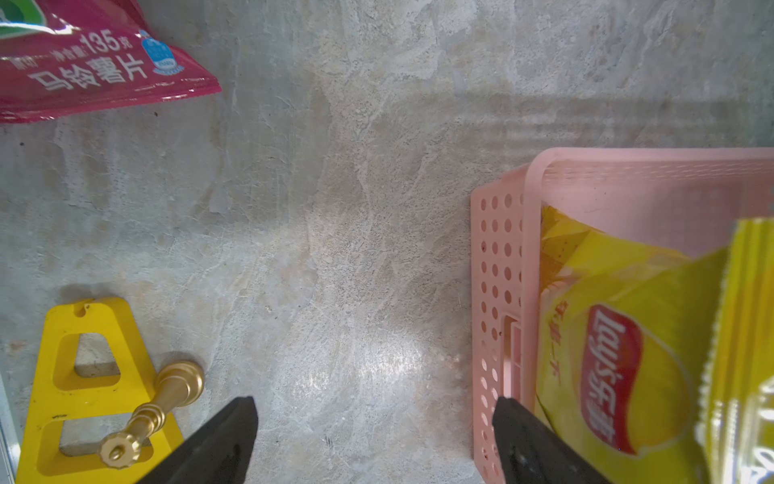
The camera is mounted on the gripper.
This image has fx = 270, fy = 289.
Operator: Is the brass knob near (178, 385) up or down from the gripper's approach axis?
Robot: Down
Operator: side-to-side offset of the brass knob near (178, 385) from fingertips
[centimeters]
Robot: Left: 13.2 centimeters
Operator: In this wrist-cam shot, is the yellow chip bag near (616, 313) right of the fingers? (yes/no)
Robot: Yes
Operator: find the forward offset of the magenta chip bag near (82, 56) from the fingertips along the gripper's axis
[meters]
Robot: 0.087 meters
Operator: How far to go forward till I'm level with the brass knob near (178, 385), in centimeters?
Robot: 6.2 centimeters
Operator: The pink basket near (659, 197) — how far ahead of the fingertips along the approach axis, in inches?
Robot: 7.6 inches
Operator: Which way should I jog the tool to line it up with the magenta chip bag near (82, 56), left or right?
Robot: Left
